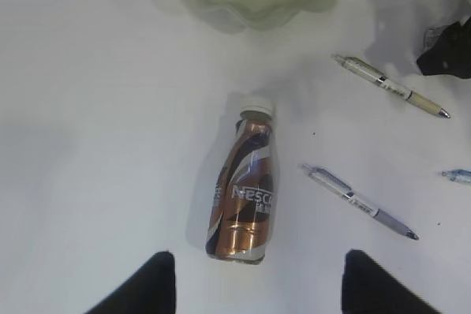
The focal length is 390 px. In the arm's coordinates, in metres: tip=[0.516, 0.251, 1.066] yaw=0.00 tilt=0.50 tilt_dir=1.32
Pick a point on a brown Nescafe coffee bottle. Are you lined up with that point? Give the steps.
Brown Nescafe coffee bottle: at (239, 226)
Spot straight below the gripper: (222, 240)
Gap right in the image ~ 0.015 m
Gap up in the image ~ 0.012 m
Image right, in the arm's axes = (cos(yaw), sin(yaw)) = (cos(0.00), sin(0.00)) = (1.000, 0.000)
Image up, in the arm's axes = (-sin(yaw), cos(yaw)) = (0.000, 1.000)
Move = gap right * image right + gap up * image up = 0.015 * (1.000, 0.000) + 0.012 * (0.000, 1.000) = (0.015, 0.012) m
Goal = tip + move = (0.516, 0.251) + (0.015, 0.012) = (0.531, 0.263) m
Distance to move = sqrt(0.015**2 + 0.012**2) = 0.019 m
Lined up (within 0.02 m)? 0.019 < 0.02, so yes
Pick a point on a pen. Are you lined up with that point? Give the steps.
Pen: at (355, 65)
Spot straight below the gripper: (222, 240)
Gap right in the image ~ 0.147 m
Gap up in the image ~ 0.192 m
Image right, in the arm's axes = (cos(yaw), sin(yaw)) = (cos(0.00), sin(0.00)) = (1.000, 0.000)
Image up, in the arm's axes = (-sin(yaw), cos(yaw)) = (0.000, 1.000)
Move = gap right * image right + gap up * image up = 0.147 * (1.000, 0.000) + 0.192 * (0.000, 1.000) = (0.147, 0.192) m
Goal = tip + move = (0.516, 0.251) + (0.147, 0.192) = (0.663, 0.443) m
Distance to move = sqrt(0.147**2 + 0.192**2) = 0.242 m
Lined up (within 0.02 m)? 0.242 >= 0.02, so no
